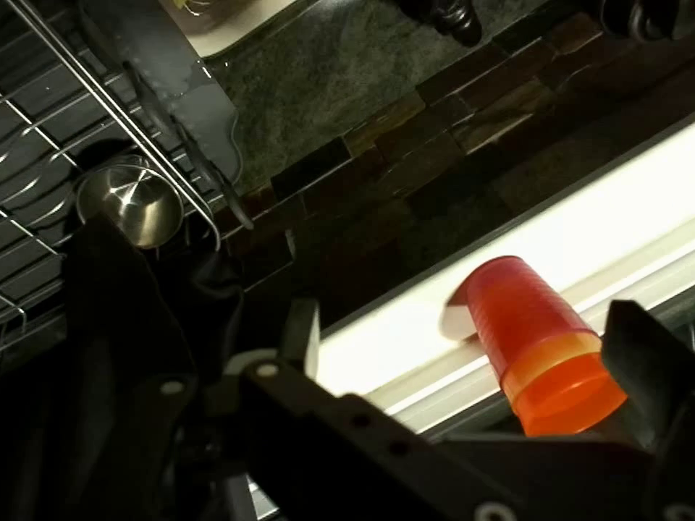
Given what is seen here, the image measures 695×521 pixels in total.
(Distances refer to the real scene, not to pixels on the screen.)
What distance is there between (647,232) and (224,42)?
0.433m

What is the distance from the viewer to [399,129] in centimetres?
57.1

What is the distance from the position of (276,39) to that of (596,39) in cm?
30.9

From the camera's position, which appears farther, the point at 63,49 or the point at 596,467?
the point at 63,49

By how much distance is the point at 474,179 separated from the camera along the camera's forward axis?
47.4cm

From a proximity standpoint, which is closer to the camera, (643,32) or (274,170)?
(643,32)

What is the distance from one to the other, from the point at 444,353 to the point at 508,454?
0.395m

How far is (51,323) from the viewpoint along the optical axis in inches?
22.91

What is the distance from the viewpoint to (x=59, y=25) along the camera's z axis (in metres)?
0.442

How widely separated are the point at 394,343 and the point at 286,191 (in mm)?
238

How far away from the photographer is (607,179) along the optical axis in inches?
15.20

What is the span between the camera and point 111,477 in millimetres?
85

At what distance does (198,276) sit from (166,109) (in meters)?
0.163

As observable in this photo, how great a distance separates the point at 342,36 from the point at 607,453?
20.52 inches

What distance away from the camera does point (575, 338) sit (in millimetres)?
322

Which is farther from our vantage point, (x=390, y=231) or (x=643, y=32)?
(x=390, y=231)

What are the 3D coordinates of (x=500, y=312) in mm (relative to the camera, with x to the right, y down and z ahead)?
(105, 35, 361)

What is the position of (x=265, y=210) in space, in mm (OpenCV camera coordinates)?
(-93, -56, 602)

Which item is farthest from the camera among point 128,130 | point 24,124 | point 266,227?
point 266,227

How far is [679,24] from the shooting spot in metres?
0.335

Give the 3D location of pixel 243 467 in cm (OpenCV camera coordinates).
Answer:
(-2.3, 4.6, 11.9)

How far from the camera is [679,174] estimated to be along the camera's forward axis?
1.311ft

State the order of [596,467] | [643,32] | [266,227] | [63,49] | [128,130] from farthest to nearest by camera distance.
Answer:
[266,227] → [128,130] → [63,49] → [643,32] → [596,467]
